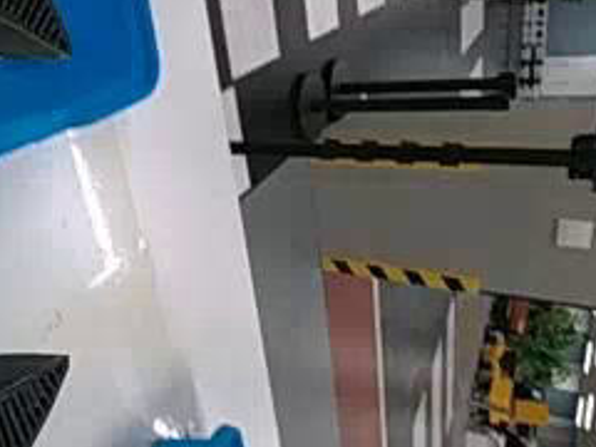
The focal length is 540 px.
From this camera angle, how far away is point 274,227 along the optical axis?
2.407 metres

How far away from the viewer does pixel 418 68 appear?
4588 mm

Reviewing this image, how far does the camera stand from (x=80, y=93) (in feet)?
1.016

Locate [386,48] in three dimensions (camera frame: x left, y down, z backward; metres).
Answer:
(-0.596, -1.201, -3.682)

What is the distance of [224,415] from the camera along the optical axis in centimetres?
62.3

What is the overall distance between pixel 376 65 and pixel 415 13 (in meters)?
1.118

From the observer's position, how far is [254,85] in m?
2.135

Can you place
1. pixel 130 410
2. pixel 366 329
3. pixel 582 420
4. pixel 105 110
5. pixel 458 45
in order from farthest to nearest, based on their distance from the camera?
pixel 582 420 > pixel 458 45 > pixel 366 329 > pixel 130 410 > pixel 105 110

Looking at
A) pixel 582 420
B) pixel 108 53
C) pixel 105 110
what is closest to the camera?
pixel 105 110

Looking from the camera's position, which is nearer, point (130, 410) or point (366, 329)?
point (130, 410)

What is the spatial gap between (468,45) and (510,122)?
4.703 metres

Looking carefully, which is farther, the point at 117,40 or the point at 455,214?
the point at 455,214

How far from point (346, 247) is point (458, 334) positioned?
5468mm

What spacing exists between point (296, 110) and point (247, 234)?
66.2 cm

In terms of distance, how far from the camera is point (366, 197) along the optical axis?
8.653 feet

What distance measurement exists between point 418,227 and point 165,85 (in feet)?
7.333

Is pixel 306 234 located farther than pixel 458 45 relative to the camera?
No

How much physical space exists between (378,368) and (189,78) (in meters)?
4.028

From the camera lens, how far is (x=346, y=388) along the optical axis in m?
3.588

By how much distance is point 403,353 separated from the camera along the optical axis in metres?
4.921

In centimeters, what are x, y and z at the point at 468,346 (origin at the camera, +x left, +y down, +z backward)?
(-266.4, 193.6, -872.8)

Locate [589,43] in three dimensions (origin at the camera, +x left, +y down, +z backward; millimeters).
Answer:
(-4798, -2985, -9062)

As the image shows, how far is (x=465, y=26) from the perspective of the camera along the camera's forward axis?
6533mm
